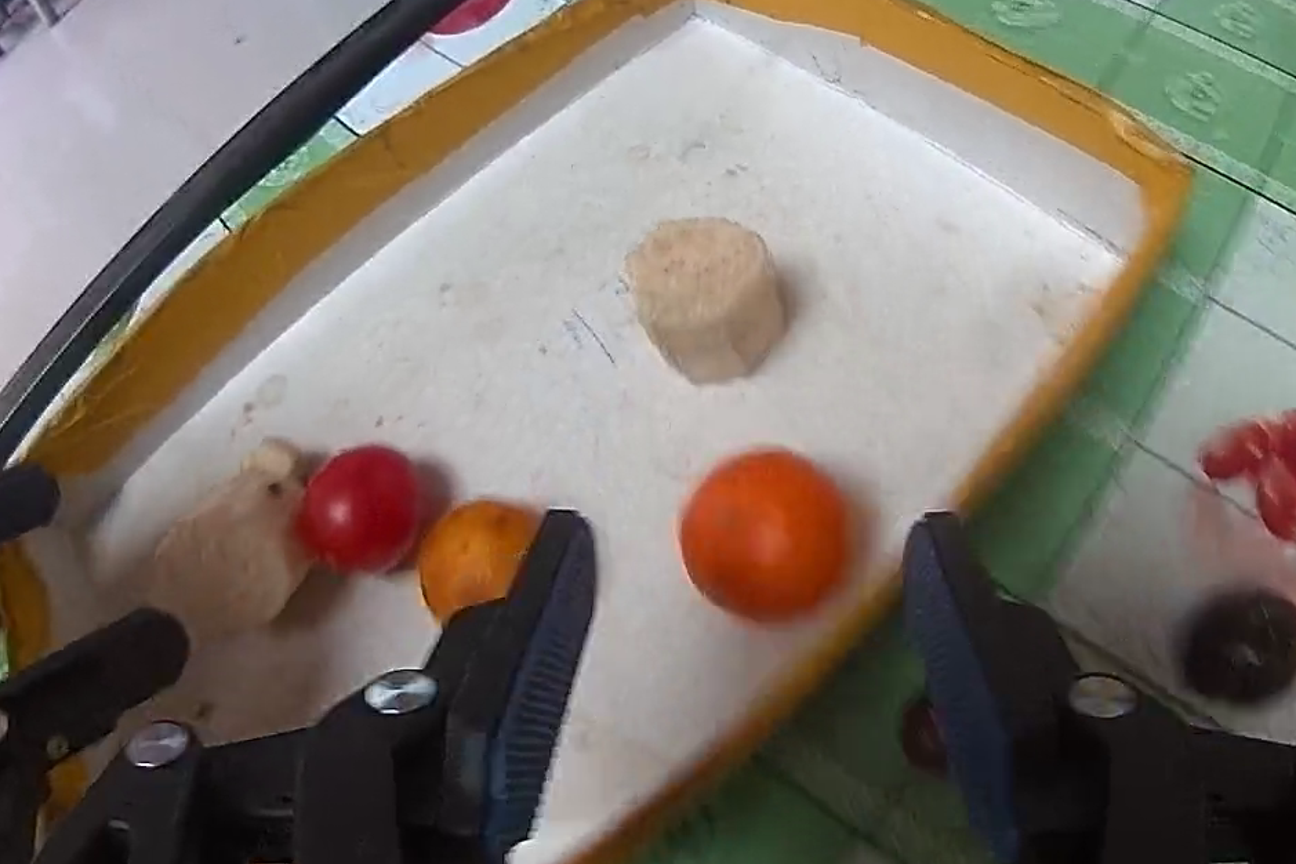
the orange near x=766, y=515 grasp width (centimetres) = 3.3
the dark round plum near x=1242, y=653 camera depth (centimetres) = 13.5
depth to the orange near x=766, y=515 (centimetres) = 15.6
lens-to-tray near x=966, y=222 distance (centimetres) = 22.1
